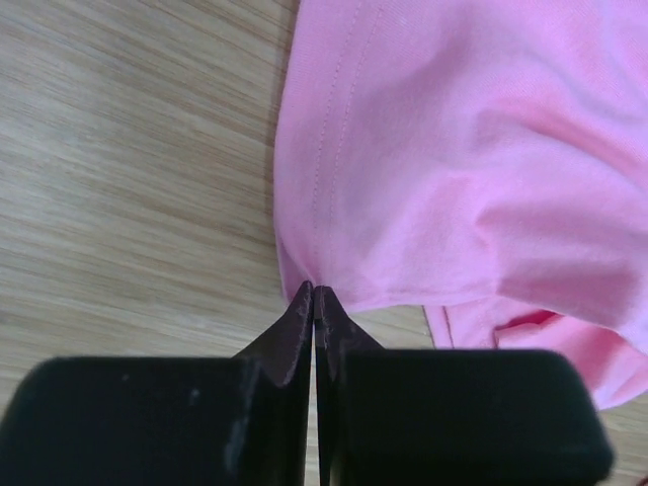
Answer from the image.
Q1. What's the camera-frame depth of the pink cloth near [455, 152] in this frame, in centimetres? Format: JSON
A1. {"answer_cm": 13.9}

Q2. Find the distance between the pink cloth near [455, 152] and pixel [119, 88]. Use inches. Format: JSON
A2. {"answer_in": 4.3}

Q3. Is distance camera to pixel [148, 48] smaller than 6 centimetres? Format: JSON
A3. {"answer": false}

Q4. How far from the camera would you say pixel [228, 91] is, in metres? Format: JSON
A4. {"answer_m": 0.123}

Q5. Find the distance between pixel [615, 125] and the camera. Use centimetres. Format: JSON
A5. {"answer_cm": 15.1}

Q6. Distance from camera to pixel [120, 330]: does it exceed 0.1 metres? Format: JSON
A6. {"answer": true}

